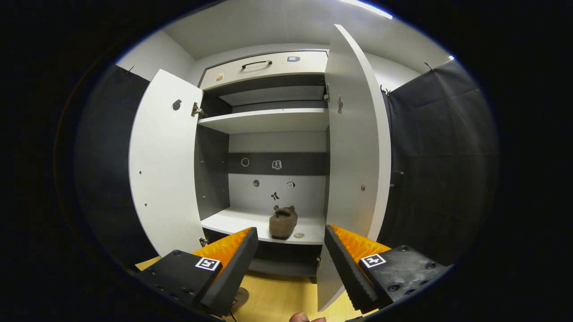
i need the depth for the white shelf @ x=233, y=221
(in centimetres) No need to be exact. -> 52 cm
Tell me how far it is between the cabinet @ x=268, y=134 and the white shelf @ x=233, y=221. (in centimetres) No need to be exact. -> 49 cm
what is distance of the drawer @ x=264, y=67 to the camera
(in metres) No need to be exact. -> 0.38 m
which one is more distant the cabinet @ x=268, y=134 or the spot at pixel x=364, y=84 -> the cabinet @ x=268, y=134
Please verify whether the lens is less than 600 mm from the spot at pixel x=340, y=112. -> yes
